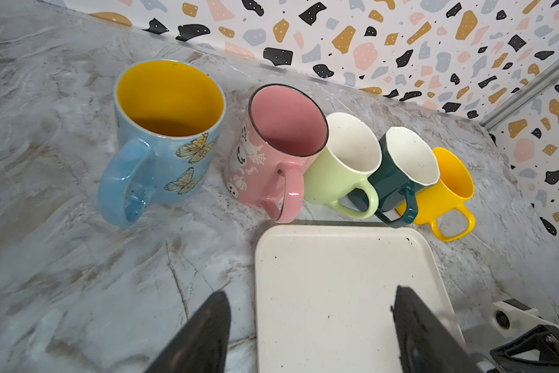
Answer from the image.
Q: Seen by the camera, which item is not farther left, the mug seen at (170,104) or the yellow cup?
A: the yellow cup
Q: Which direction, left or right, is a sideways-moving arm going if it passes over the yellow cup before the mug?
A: left
